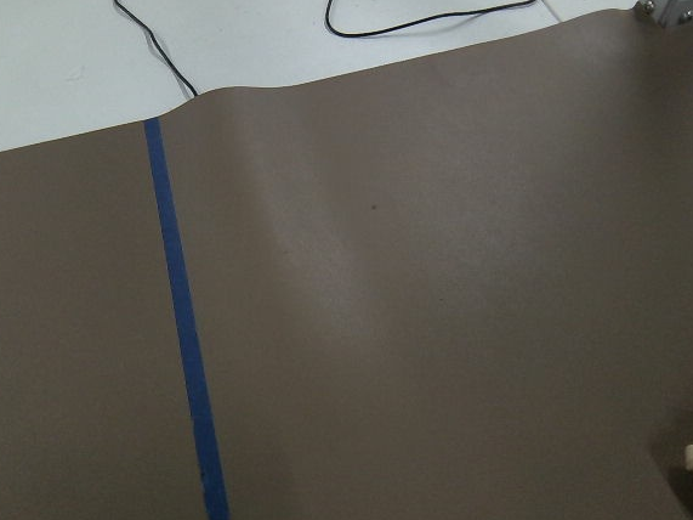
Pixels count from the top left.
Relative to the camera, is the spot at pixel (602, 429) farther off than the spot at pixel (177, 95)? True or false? false
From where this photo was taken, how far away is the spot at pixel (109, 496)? 25.4 cm
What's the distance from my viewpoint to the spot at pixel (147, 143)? 36.6 cm
